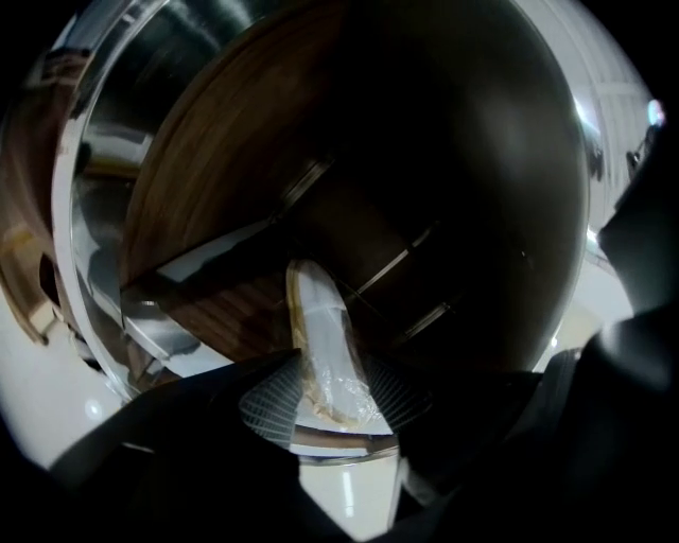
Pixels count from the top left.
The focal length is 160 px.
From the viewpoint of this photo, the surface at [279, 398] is 7.1 centimeters away.
